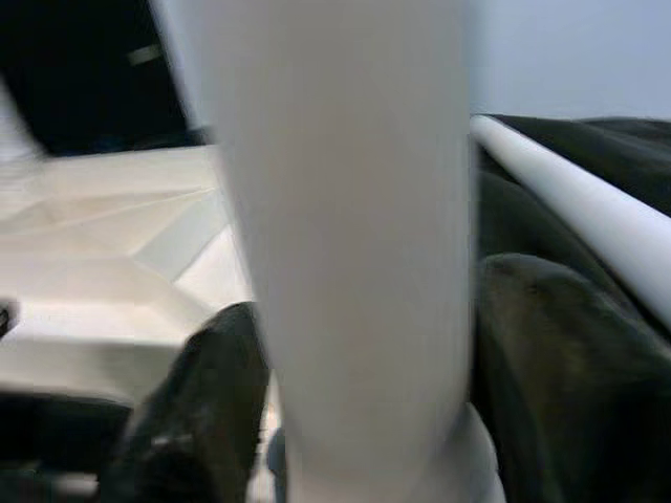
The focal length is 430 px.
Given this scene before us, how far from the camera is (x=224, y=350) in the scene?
0.070 meters

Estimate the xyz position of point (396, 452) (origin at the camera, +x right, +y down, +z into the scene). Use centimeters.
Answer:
(1.1, 3.6, 7.4)

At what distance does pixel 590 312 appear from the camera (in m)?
0.063

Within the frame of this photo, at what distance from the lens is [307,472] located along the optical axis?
0.077 metres

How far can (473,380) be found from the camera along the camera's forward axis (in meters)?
0.076

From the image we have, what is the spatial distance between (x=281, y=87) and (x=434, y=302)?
38 millimetres

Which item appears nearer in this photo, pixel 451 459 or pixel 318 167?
pixel 318 167

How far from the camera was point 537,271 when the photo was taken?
73mm

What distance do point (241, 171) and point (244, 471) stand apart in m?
0.048

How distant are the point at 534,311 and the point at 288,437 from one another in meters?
0.048

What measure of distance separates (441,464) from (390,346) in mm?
29

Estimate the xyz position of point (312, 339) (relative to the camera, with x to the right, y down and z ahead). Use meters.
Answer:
(-0.004, 0.014, 0.066)

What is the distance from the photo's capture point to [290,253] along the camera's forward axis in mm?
60

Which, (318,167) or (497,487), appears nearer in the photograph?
(318,167)

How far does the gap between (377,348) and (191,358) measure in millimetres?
31

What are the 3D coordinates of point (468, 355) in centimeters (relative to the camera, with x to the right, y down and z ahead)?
(2.3, 1.9, 7.3)

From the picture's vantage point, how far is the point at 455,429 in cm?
7.7

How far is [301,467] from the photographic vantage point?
78 mm

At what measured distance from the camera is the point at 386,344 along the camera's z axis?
0.214 ft
